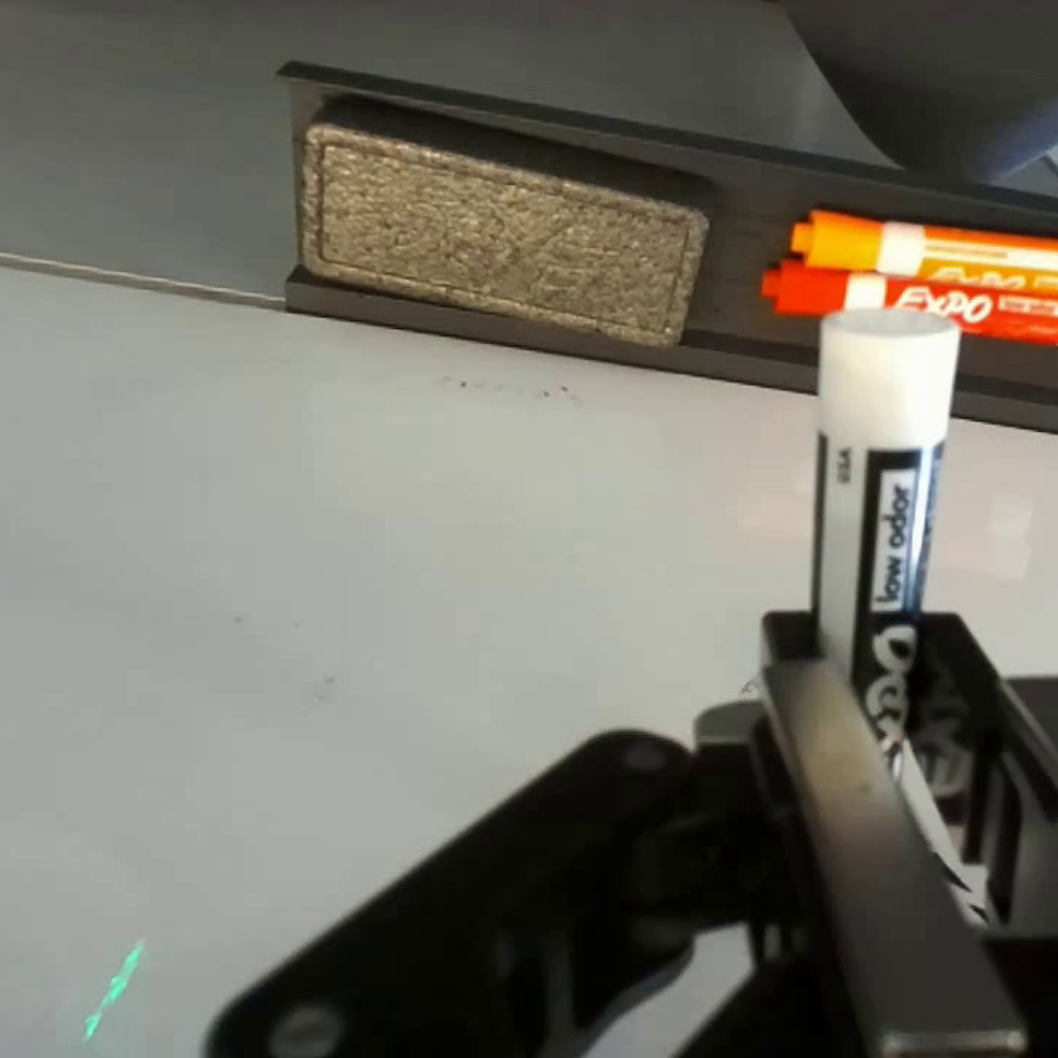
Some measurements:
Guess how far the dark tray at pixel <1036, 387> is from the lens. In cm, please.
About 39.8 cm.

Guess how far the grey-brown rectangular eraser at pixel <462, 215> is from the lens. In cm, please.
About 34.2 cm.

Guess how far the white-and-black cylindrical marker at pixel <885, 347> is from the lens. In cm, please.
About 13.1 cm.

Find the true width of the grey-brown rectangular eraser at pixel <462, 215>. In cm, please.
Something like 5.6 cm.

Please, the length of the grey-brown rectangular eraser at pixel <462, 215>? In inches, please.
I'd put the grey-brown rectangular eraser at pixel <462, 215> at 5.0 in.

